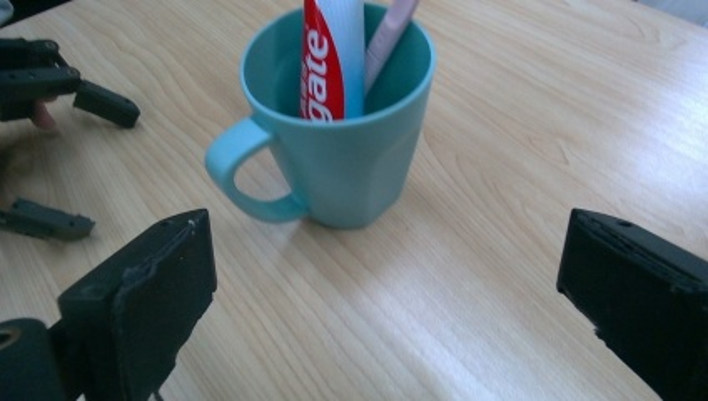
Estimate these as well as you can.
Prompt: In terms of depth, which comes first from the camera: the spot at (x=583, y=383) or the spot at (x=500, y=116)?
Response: The nearer one is the spot at (x=583, y=383).

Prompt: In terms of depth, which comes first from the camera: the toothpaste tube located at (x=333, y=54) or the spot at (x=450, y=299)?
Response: The nearer one is the toothpaste tube located at (x=333, y=54).

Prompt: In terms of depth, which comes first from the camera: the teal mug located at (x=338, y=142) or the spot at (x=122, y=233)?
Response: The nearer one is the teal mug located at (x=338, y=142).

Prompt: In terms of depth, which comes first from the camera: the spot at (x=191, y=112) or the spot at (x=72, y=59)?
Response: The nearer one is the spot at (x=191, y=112).

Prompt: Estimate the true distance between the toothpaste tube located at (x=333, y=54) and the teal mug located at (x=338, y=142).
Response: 1.6 inches

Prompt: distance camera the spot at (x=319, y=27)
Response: Approximately 5.9 inches.

